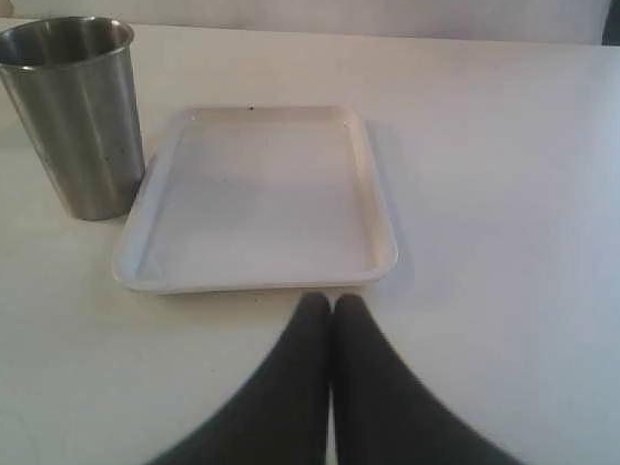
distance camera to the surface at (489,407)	28.5 cm.
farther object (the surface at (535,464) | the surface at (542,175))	The surface at (542,175).
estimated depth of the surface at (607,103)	55.1 cm.
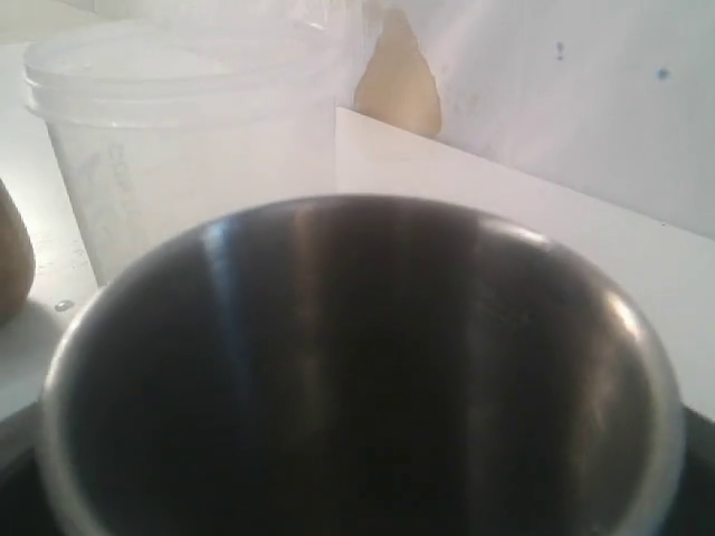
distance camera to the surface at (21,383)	23.9 cm.
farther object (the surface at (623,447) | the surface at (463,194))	The surface at (463,194).
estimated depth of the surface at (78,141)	16.6 cm.
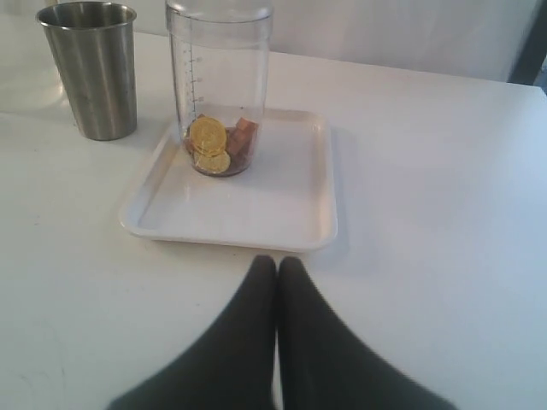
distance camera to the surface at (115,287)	30.0 cm.
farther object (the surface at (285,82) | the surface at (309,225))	The surface at (285,82).
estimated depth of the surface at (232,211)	37.3 cm.
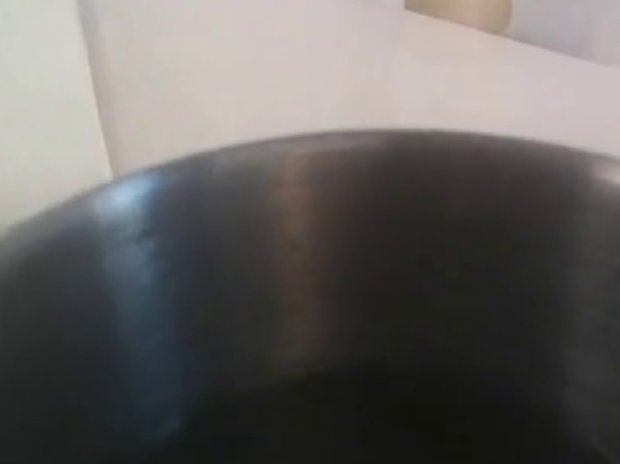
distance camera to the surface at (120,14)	23.0 cm.
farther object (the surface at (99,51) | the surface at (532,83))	The surface at (532,83).
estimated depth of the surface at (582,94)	45.3 cm.
